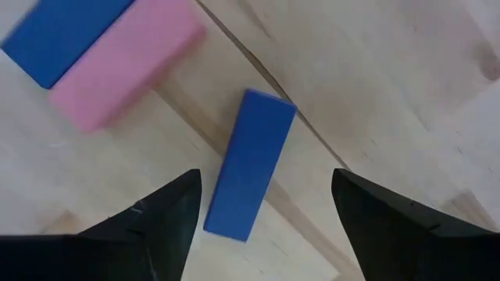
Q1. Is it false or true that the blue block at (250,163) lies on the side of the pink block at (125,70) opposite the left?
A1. True

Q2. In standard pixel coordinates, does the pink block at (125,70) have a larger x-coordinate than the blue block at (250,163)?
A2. No

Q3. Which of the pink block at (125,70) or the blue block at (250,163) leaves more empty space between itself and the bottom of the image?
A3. The pink block

